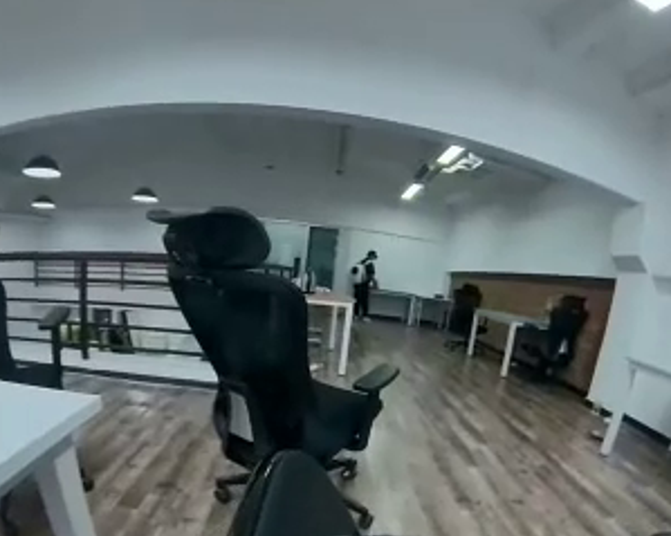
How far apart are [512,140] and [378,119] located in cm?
113.5

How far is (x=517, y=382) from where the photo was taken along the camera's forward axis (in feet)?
11.92

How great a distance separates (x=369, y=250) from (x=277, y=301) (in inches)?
187.13

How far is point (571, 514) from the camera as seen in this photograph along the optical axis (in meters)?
1.13

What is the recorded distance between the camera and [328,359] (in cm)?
370.3

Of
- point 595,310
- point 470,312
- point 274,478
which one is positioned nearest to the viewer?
point 274,478

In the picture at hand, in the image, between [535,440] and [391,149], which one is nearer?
[535,440]

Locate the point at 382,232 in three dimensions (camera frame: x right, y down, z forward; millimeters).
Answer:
(734, -578, 5443)

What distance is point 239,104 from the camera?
2.69m

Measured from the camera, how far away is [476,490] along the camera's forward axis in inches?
54.15

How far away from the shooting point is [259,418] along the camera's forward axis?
0.93 metres

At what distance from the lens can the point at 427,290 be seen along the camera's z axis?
5.47 meters

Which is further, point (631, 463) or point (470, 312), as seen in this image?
point (470, 312)

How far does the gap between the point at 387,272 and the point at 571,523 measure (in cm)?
454.5

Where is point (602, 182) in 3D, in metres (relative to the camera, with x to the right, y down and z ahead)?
(2.442, -0.950, 2.741)

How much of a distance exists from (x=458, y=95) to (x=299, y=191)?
3.02m

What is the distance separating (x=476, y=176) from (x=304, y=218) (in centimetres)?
291.1

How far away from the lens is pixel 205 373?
267.9cm

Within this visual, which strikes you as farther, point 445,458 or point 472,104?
point 472,104

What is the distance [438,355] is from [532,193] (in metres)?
2.98

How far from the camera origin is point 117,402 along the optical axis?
204.5 centimetres

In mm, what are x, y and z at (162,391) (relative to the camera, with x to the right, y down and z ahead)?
(-1351, 880, 2352)

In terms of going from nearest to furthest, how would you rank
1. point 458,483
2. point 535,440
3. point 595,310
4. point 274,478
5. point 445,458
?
point 274,478, point 458,483, point 445,458, point 535,440, point 595,310
